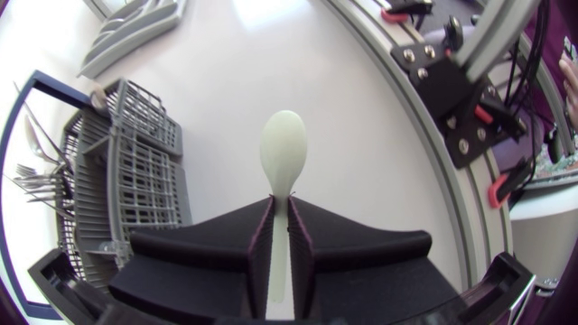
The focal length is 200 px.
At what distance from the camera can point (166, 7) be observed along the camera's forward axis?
337mm

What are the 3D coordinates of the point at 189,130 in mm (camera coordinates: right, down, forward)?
(-120, -22, 250)

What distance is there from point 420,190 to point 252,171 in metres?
0.190

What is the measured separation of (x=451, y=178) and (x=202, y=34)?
0.428m

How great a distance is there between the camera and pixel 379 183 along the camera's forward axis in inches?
7.72

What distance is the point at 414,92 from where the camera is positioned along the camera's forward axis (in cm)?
18.2

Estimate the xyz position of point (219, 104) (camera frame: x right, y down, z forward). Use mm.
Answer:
(-80, -56, 255)

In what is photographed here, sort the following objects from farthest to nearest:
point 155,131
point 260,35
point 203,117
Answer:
point 260,35 > point 203,117 > point 155,131

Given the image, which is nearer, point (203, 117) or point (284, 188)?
point (284, 188)

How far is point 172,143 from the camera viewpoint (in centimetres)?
21.8

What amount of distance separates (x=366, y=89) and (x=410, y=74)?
6.3cm

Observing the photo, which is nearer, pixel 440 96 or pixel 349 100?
pixel 440 96

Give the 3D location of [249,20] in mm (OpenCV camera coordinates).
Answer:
(-54, -222, 306)

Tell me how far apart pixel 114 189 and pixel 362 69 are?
0.973 feet

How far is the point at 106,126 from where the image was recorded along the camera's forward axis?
0.174m

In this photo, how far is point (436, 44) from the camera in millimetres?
186

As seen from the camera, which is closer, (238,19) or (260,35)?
(260,35)

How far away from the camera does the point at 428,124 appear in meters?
0.177

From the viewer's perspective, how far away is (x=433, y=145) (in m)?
0.181

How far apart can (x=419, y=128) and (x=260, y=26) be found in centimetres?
28.0

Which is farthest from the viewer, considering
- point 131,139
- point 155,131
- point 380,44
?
point 380,44

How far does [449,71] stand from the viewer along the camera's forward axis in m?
0.135

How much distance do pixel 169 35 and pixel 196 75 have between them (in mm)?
173
